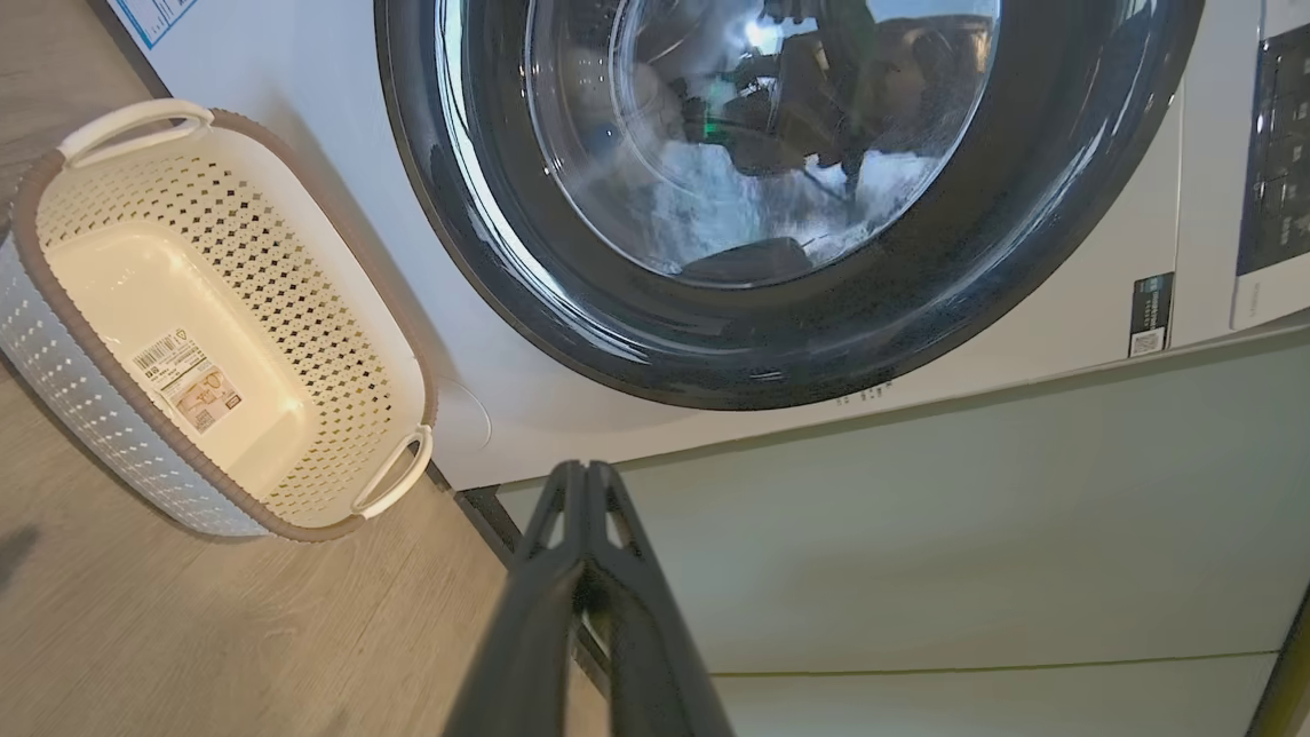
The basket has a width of 29.6 cm.
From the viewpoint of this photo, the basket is 48.1 cm away.
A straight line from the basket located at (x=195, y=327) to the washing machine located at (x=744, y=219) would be 47.0 cm long.
